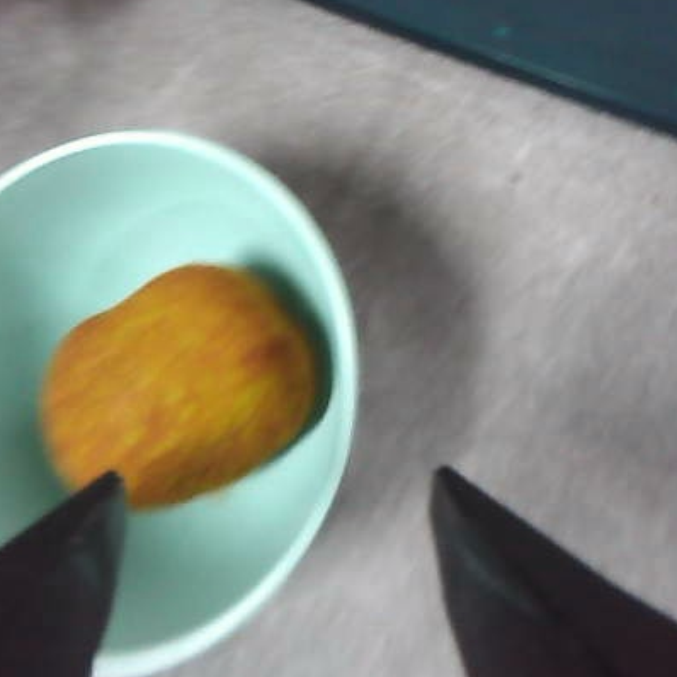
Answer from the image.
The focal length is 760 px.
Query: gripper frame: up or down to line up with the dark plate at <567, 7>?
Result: up
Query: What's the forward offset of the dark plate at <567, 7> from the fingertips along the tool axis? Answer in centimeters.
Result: 11.9 centimeters
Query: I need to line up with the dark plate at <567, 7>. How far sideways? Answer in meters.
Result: 0.078 meters right
